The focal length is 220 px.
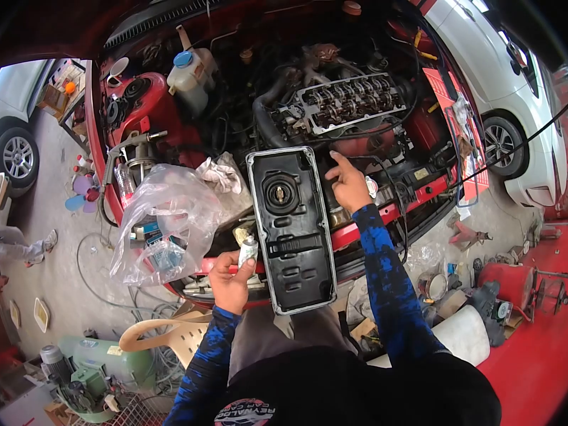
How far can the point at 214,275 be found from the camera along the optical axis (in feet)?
1.22

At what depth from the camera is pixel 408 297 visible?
1.114ft

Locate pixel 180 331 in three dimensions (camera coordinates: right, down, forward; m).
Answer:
(-0.483, 0.550, 0.828)

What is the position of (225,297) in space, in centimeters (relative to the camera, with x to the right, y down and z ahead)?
(-10.6, 15.2, 36.4)

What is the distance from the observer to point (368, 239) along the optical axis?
0.41 metres

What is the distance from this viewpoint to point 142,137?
0.46 meters

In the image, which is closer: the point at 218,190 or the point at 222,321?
the point at 222,321

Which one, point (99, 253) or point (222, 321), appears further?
point (99, 253)

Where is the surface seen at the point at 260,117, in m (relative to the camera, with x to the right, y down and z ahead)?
(-0.062, -0.269, 0.569)

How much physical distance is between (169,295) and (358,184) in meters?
1.29

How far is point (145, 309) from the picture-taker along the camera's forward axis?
1.13m

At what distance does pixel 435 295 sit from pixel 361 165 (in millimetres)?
1210

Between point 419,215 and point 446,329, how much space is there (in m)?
0.89

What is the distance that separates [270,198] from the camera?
1.835 feet

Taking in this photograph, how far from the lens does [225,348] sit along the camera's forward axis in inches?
13.26

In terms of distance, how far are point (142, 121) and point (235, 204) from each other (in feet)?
1.25

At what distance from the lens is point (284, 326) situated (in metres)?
1.22

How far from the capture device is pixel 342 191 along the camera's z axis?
43.0 cm

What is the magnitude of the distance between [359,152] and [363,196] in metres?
0.38

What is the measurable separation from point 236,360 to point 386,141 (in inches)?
34.66

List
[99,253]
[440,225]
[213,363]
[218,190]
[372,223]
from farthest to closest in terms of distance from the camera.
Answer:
[440,225] → [99,253] → [218,190] → [372,223] → [213,363]

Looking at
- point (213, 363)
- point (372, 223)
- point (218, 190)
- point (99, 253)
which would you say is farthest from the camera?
point (99, 253)

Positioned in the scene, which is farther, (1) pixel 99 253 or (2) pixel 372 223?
(1) pixel 99 253
